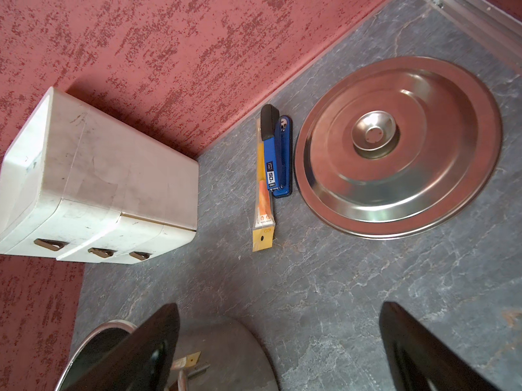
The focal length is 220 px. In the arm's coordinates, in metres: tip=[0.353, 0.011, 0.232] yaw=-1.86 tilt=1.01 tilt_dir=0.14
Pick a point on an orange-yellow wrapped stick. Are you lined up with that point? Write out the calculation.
Orange-yellow wrapped stick: pixel (262, 190)
Going straight down, the gripper lands at: (378, 303)
Offset right in the picture ≈ -0.159 m
Offset up in the picture ≈ 0.167 m
Picture right, in the arm's axes = (cos(yaw), sin(yaw)) = (cos(-1.86), sin(-1.86)) = (-0.285, -0.958)
Picture up, in the arm's axes = (-sin(yaw), cos(yaw)) = (0.958, -0.285)
Move = offset right × picture right + offset up × picture up = -0.159 × (-0.285, -0.958) + 0.167 × (0.958, -0.285) = (0.205, 0.105) m
Goal = tip + move = (0.353, 0.011) + (0.205, 0.105) = (0.558, 0.116) m
Distance to move = √(0.205² + 0.105²) = 0.230 m
Lined up (within 0.02 m)? 0.230 ≥ 0.02, so no
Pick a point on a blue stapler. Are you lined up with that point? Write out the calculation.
Blue stapler: pixel (280, 155)
Going straight down, the gripper lands at: (378, 303)
Offset right in the picture ≈ -0.112 m
Offset up in the picture ≈ 0.211 m
Picture right, in the arm's axes = (cos(yaw), sin(yaw)) = (cos(-1.86), sin(-1.86)) = (-0.285, -0.958)
Picture up, in the arm's axes = (-sin(yaw), cos(yaw)) = (0.958, -0.285)
Move = offset right × picture right + offset up × picture up = -0.112 × (-0.285, -0.958) + 0.211 × (0.958, -0.285) = (0.234, 0.047) m
Goal = tip + move = (0.353, 0.011) + (0.234, 0.047) = (0.587, 0.058) m
Distance to move = √(0.234² + 0.047²) = 0.239 m
Lined up (within 0.02 m)? 0.239 ≥ 0.02, so no
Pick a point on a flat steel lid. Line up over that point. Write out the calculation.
Flat steel lid: pixel (397, 146)
Going straight down, the gripper lands at: (378, 303)
Offset right in the picture ≈ 0.057 m
Offset up in the picture ≈ 0.177 m
Picture right, in the arm's axes = (cos(yaw), sin(yaw)) = (cos(-1.86), sin(-1.86)) = (-0.285, -0.958)
Picture up, in the arm's axes = (-sin(yaw), cos(yaw)) = (0.958, -0.285)
Move = offset right × picture right + offset up × picture up = 0.057 × (-0.285, -0.958) + 0.177 × (0.958, -0.285) = (0.153, -0.105) m
Goal = tip + move = (0.353, 0.011) + (0.153, -0.105) = (0.506, -0.094) m
Distance to move = √(0.153² + (-0.105)²) = 0.186 m
Already lined up (within 0.02 m)? 0.186 ≥ 0.02, so no
